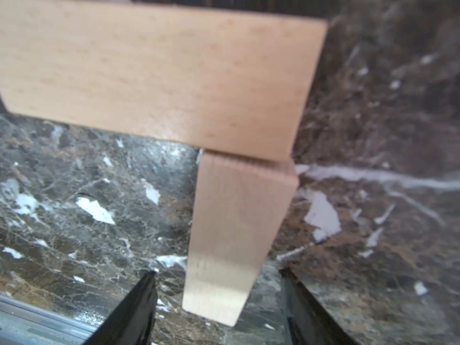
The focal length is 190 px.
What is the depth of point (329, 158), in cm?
6.3
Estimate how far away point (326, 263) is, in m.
0.086
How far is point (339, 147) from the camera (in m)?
0.061
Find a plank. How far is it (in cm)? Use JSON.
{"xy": [245, 188], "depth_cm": 5.9}
